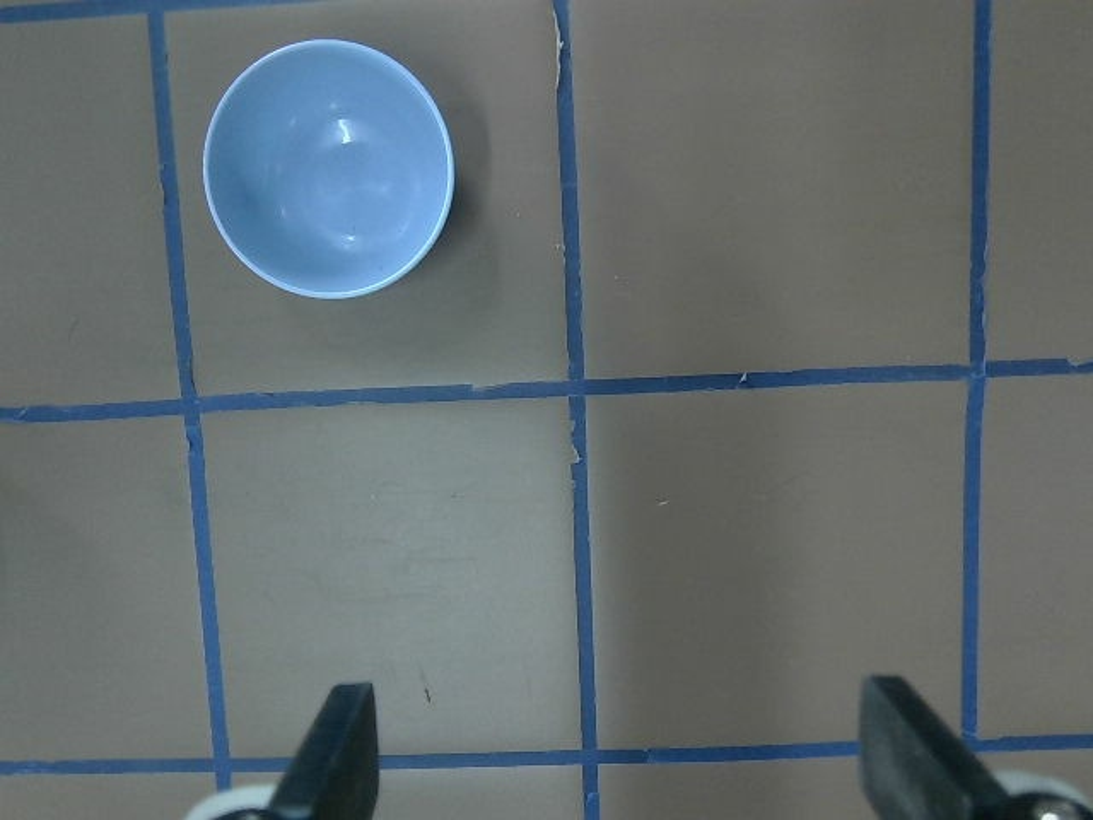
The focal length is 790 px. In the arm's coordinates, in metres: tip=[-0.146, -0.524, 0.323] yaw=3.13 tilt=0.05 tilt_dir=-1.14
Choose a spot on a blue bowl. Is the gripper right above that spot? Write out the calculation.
Blue bowl: at (328, 163)
Going straight down, the gripper lands at: (588, 471)
Error right in the picture: about -0.150 m
Error up in the picture: about 0.187 m
Picture right, in the arm's axes = (cos(yaw), sin(yaw)) = (cos(3.13), sin(3.13)) = (-1.000, 0.012)
Picture up, in the arm's axes = (-sin(yaw), cos(yaw)) = (-0.012, -1.000)
Move = error right * picture right + error up * picture up = -0.150 * (-1.000, 0.012) + 0.187 * (-0.012, -1.000) = (0.148, -0.189) m
Goal = tip + move = (-0.146, -0.524) + (0.148, -0.189) = (0.002, -0.713) m
Length of the move = sqrt(0.148^2 + (-0.189)^2) = 0.240 m
Lined up (within 0.02 m)? 0.240 >= 0.02, so no
